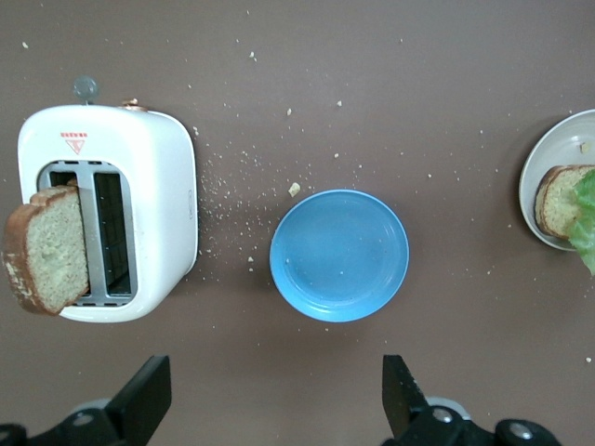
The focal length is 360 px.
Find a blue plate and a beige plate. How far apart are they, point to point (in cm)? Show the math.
Blue plate: pixel (340, 255), depth: about 52.7 cm
Beige plate: pixel (555, 147), depth: about 49.3 cm
Difference in the image plane: about 33.1 cm
Depth difference = 52.7 - 49.3 = 3.4 cm
Total distance = sqrt(difference in the image plane^2 + depth difference^2) = sqrt(33.1^2 + 3.4^2) = 33.3 cm
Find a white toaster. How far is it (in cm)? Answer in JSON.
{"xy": [159, 185], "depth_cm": 36.4}
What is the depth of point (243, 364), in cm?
57.2
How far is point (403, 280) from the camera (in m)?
0.518
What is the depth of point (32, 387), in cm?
57.2
